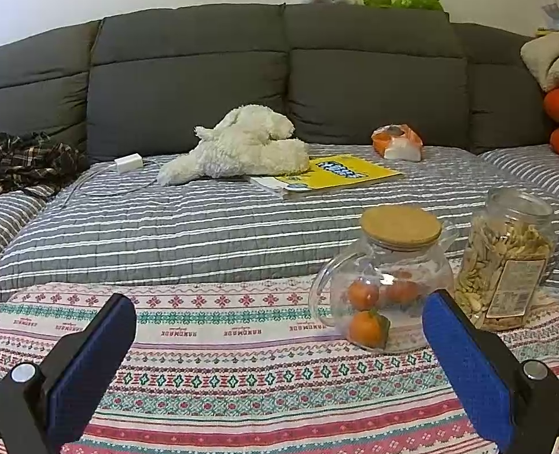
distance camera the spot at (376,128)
92.4 cm
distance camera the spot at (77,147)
86.4 cm
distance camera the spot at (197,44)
89.2 cm
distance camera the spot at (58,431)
5.4 cm
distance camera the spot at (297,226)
49.7 cm
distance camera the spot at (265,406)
29.4 cm
